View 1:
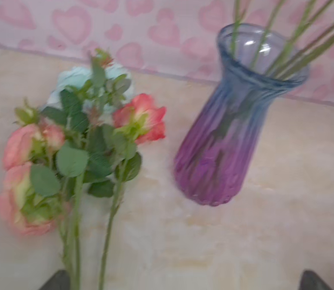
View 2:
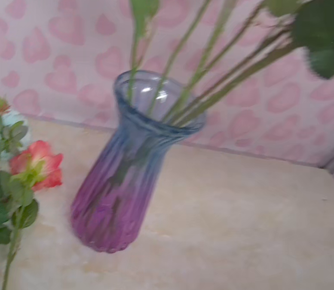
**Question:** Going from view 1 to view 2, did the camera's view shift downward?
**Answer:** no

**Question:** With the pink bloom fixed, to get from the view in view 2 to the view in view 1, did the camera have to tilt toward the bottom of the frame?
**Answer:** yes

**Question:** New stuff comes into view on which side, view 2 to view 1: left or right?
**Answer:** left

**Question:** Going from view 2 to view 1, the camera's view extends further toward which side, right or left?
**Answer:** left

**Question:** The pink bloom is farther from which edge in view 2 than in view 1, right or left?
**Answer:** right

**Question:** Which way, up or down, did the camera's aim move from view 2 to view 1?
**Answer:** down

